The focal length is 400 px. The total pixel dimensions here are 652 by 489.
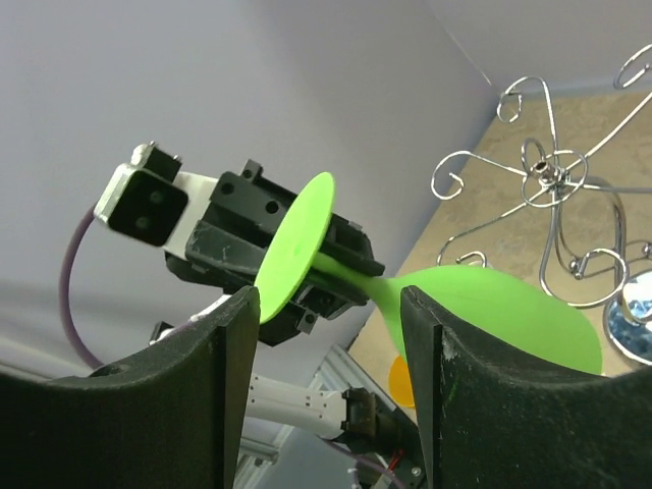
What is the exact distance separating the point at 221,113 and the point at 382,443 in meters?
0.653

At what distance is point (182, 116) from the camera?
2.353 ft

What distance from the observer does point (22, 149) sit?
0.637 metres

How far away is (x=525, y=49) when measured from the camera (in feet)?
2.651

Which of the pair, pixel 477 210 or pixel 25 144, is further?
pixel 477 210

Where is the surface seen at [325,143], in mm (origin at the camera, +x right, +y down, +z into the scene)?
(-15, -223, 838)

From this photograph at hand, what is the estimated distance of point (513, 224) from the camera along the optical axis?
75.6 cm

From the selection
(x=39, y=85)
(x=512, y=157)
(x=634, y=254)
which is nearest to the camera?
(x=634, y=254)

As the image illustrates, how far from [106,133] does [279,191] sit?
55.7cm

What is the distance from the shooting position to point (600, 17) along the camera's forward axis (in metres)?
0.649

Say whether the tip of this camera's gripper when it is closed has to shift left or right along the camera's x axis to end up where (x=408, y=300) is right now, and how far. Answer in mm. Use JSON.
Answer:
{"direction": "right", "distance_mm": 26}

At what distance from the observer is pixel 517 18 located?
74.9 centimetres

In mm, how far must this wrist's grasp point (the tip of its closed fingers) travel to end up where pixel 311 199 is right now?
55

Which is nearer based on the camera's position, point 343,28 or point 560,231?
point 560,231

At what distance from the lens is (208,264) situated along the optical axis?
243 mm

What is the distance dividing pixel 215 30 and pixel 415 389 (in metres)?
0.761

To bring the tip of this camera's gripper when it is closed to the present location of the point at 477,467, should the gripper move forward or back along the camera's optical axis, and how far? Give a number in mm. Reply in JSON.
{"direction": "back", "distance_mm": 74}

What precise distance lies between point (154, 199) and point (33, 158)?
0.559 metres

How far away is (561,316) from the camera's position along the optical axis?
206 millimetres

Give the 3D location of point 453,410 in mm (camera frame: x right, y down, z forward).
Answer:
(26, 34, 84)

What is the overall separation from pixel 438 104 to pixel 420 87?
0.065 meters

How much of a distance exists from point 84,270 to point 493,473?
80.5cm

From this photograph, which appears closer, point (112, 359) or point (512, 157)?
point (112, 359)

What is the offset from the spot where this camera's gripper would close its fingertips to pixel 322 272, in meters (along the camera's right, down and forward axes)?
(-0.004, -0.005, 0.041)

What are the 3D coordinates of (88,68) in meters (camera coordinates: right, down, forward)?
(-0.399, -0.295, 0.643)

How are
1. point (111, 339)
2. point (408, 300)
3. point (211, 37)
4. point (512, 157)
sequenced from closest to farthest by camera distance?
point (408, 300)
point (211, 37)
point (111, 339)
point (512, 157)

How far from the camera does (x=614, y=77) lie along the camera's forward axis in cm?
73.5
